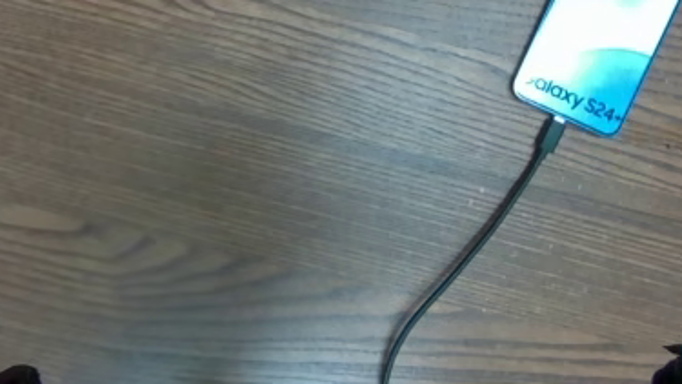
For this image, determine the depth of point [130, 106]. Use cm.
approx. 36.9 centimeters

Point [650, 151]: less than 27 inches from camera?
yes

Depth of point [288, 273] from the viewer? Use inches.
approx. 15.2 inches

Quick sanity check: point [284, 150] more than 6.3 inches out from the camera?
yes

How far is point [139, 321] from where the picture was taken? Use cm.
approx. 38.4 centimeters

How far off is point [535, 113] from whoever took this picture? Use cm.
approx. 38.2 centimeters

